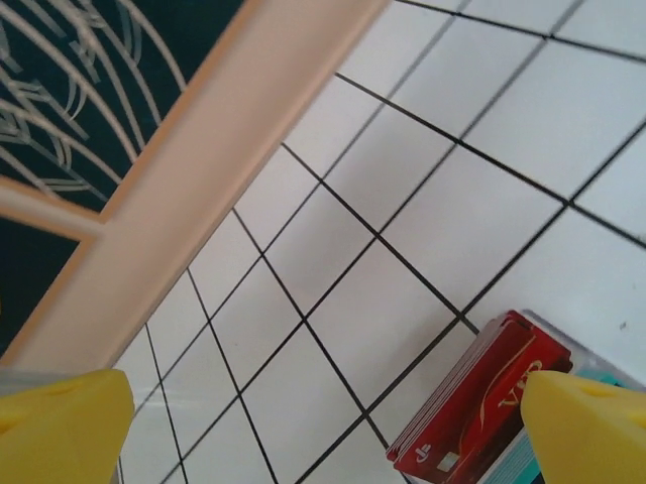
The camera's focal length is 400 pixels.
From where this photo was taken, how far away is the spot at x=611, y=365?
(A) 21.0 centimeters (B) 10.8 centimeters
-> A
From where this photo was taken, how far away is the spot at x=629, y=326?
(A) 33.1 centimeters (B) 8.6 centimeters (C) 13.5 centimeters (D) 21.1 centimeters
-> D
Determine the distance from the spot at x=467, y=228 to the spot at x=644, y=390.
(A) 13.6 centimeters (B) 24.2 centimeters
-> A
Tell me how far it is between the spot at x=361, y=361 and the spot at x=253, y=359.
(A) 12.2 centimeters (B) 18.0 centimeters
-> A
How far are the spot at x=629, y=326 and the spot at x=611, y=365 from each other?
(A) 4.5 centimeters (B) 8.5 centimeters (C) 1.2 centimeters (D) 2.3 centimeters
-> D
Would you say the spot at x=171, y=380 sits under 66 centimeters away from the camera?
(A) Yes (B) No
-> A
